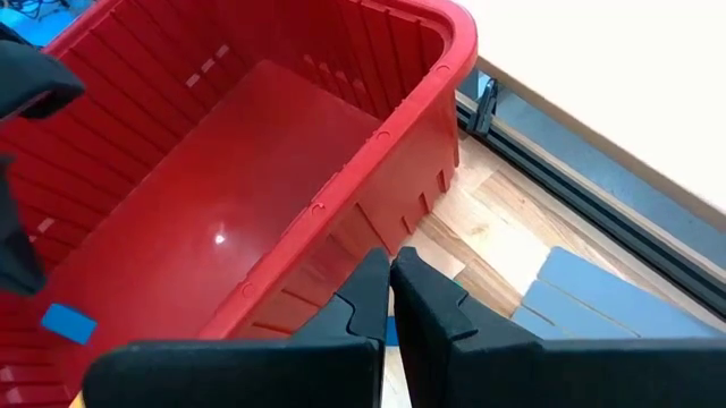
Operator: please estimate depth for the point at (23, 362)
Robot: ~40.5 centimeters
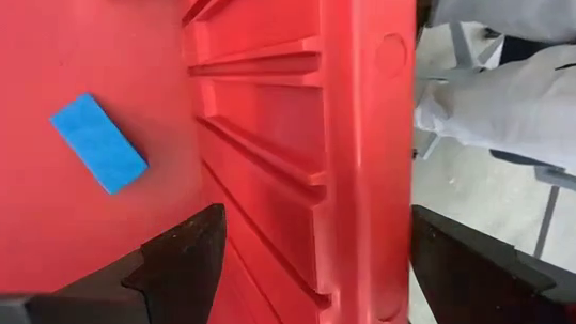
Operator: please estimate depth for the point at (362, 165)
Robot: ~8.2 centimeters
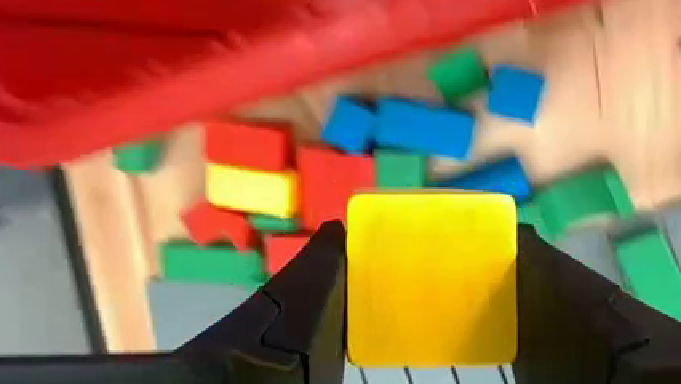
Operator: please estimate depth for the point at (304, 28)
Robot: ~15.3 centimeters
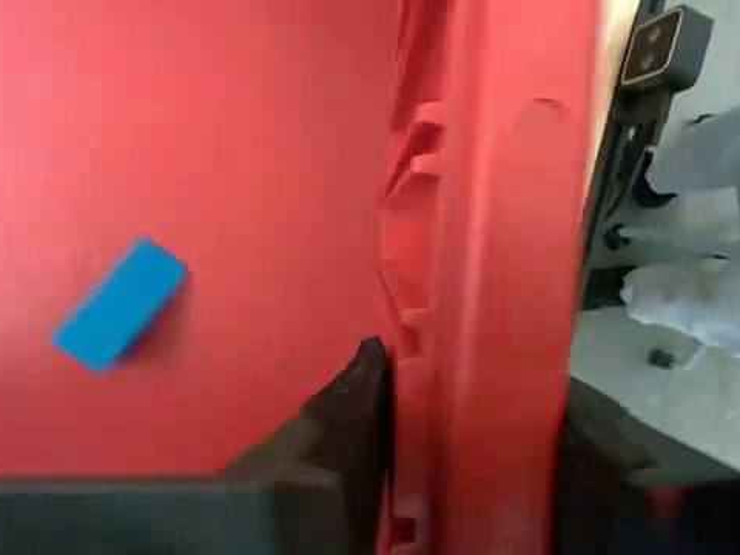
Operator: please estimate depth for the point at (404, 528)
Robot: ~7.9 centimeters
